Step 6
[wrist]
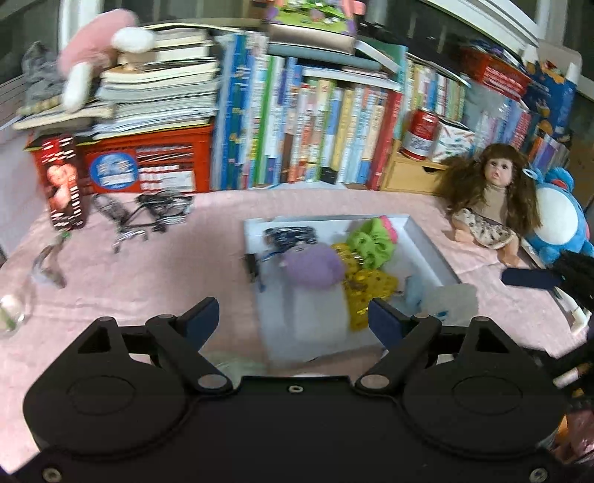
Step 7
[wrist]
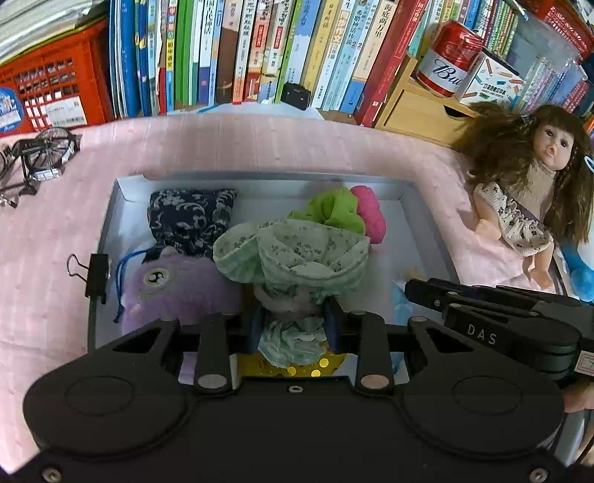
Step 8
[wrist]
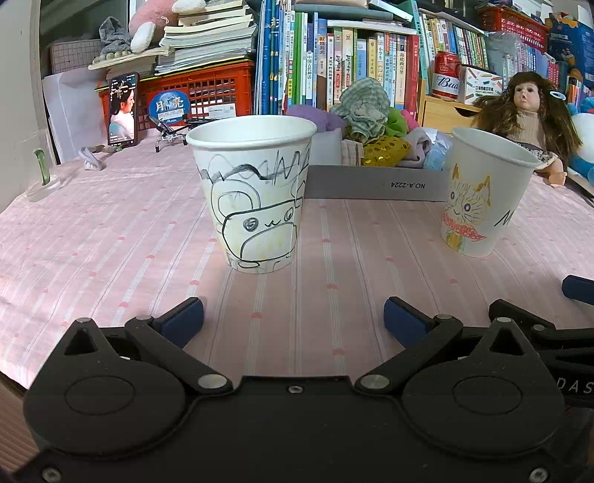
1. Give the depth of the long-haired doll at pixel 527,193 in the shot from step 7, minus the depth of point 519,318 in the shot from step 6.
-0.064 metres
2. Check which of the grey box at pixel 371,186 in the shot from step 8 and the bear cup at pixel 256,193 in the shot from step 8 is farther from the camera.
the grey box
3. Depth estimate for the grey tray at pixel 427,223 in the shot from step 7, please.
about 0.262 metres
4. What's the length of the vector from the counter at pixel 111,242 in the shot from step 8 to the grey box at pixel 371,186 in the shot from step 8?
about 0.244 metres
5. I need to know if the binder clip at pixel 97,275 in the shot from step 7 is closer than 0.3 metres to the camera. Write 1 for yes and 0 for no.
1
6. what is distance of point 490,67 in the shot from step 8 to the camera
about 0.491 metres
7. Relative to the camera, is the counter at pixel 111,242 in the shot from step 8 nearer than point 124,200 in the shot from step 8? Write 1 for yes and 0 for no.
1
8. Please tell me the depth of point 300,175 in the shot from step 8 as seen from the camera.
about 0.152 metres
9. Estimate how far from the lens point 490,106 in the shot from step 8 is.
about 0.456 metres
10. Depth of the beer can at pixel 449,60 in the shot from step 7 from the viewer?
about 0.269 metres
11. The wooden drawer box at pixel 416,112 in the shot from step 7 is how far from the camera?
about 0.355 metres
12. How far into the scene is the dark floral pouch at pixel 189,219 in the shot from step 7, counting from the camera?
about 0.189 metres
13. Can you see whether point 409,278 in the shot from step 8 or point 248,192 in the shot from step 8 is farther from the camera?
point 409,278 in the shot from step 8
